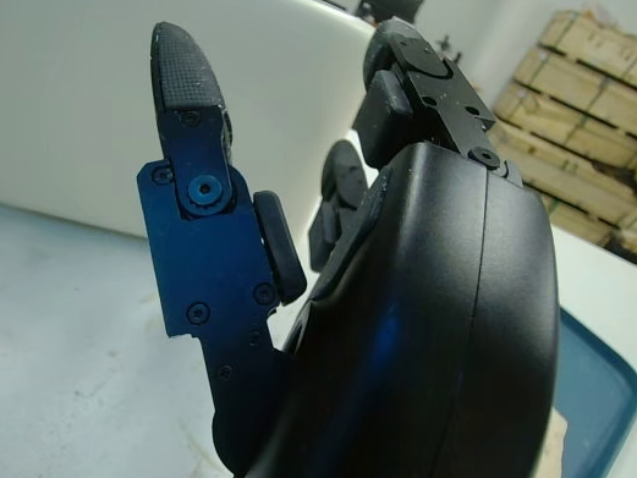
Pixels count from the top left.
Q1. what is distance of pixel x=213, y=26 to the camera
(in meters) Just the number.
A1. 0.165

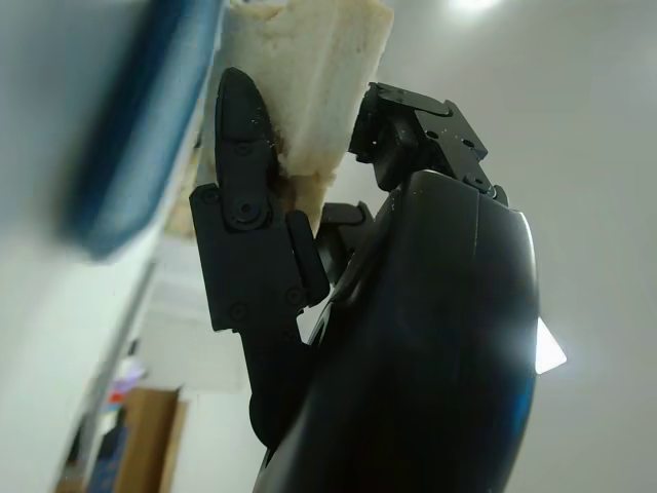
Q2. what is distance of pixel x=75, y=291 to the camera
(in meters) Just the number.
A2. 0.173

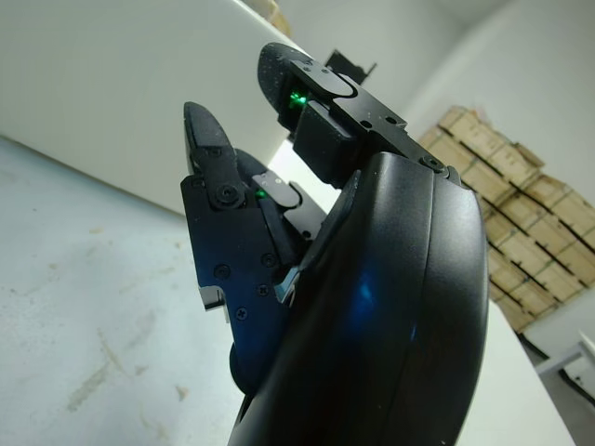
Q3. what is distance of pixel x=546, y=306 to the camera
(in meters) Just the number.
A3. 2.415

